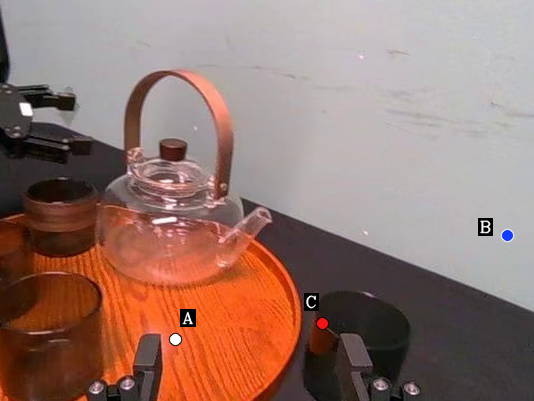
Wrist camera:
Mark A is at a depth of 33cm.
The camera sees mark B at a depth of 45cm.
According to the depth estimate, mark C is 29cm from the camera.
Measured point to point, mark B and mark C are 27cm apart.
